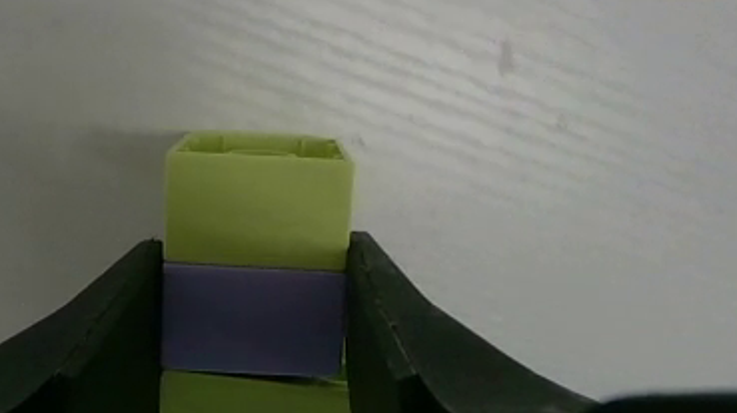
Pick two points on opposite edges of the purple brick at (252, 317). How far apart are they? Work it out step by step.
True size ≈ 1.8 cm
Edge pixels: (249, 374), (255, 269)
Size in pixels = √((255 - 249)² + (374 - 269)²) = 105 px
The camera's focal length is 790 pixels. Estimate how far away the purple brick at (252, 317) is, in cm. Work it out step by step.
Depth = focal length × true size / size in pixels = 790 × 1.8 / 105 = 13.5 cm
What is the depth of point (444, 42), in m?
0.171
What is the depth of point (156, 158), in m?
0.163
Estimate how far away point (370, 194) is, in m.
0.172
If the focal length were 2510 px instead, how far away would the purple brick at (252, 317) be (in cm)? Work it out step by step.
Depth = focal length × true size / size in pixels = 2510 × 1.8 / 105 = 43.0 cm
